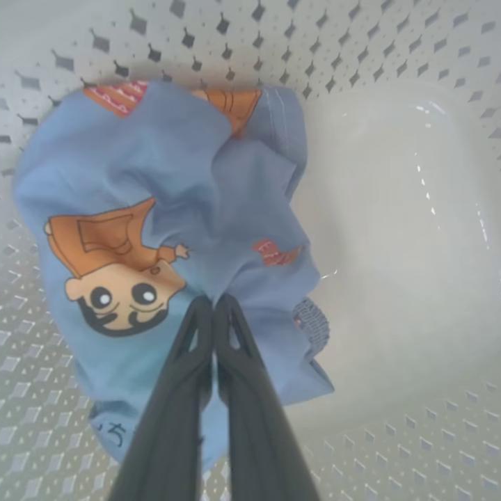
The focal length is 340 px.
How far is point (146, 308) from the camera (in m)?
0.111
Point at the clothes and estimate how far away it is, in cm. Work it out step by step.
Position in the image: (154, 208)
Endpoints: (46, 293), (293, 213)
Size in the image = sqrt((293 - 46)**2 + (293 - 213)**2) = 260 px
Physical size ~ 9.3 cm
Distance from the camera = focal length * physical size / size in the image = 340 * 9.3 / 260 = 12.2 cm
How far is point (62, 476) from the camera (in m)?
0.150
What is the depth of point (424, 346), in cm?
19.9
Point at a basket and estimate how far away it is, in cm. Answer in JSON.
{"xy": [474, 70], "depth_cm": 15.7}
